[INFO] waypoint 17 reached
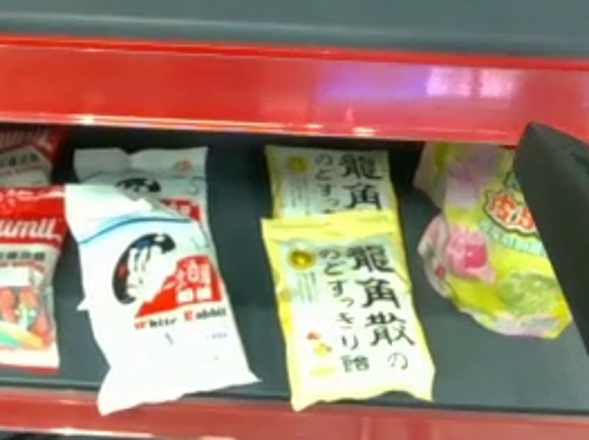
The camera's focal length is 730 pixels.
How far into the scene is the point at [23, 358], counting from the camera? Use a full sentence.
The point at [23, 358] has a depth from the camera of 22.4 in.

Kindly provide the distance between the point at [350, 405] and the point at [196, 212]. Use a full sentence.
The straight-line distance between the point at [350, 405] and the point at [196, 212] is 8.2 in.

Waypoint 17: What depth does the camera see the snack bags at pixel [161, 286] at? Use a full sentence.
Looking through the camera, the snack bags at pixel [161, 286] are about 23.2 in away.

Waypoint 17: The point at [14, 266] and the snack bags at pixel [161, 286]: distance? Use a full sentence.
The distance separating the point at [14, 266] and the snack bags at pixel [161, 286] is roughly 5.0 in.

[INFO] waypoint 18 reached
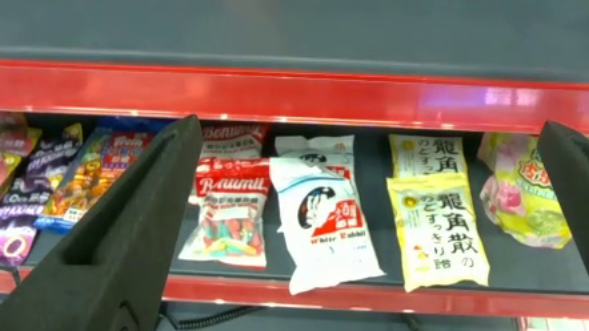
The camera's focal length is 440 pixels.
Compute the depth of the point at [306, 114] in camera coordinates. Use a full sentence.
From the lens, the point at [306, 114] is about 12.5 in away.

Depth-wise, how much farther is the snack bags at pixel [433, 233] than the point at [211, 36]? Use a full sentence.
The camera's distance to the snack bags at pixel [433, 233] is greater than its distance to the point at [211, 36] by 10.3 in.

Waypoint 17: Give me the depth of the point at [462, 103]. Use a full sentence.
Relative to the camera, the point at [462, 103] sits at a depth of 12.9 in.

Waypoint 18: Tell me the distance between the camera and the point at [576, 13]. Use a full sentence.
The z-distance from the camera to the point at [576, 13] is 13.0 in.

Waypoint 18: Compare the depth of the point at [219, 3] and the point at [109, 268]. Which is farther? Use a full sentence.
Of the point at [219, 3] and the point at [109, 268], the one farther from the camera is the point at [219, 3].

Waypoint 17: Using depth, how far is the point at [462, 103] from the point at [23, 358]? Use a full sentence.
The 3D distance between the point at [462, 103] and the point at [23, 358] comes to 16.0 in.

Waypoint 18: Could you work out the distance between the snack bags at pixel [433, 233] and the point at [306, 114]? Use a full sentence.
The straight-line distance between the snack bags at pixel [433, 233] and the point at [306, 114] is 14.0 in.

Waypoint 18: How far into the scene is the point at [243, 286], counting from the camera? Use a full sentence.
From the lens, the point at [243, 286] is about 23.2 in away.

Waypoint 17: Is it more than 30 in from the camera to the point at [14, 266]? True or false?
False

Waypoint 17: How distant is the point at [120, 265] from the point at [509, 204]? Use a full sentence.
The actual distance between the point at [509, 204] and the point at [120, 265] is close to 12.1 in.

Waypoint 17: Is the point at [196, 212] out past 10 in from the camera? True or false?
True

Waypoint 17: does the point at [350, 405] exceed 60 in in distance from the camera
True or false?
False

